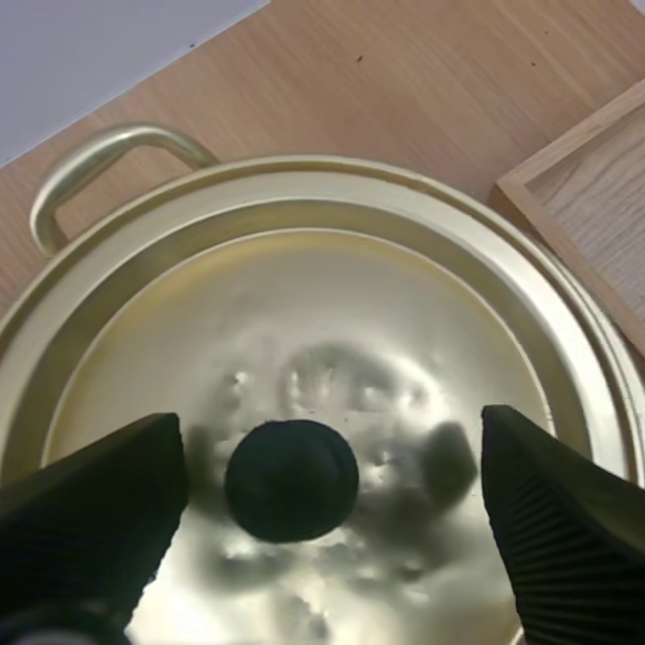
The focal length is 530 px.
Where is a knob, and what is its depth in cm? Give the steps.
Pixel: (290, 481)
Edge pixels: (290, 421), (290, 542)
Size in the image = 542 - 421 = 121 px
Physical size ≈ 2.7 cm
Distance = focal length * physical size / size in the image = 530 * 2.7 / 121 = 11.8 cm
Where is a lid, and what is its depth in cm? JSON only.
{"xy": [358, 294], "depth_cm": 14.4}
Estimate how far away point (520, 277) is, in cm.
14.5
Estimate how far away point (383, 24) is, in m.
0.25
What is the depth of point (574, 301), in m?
0.14
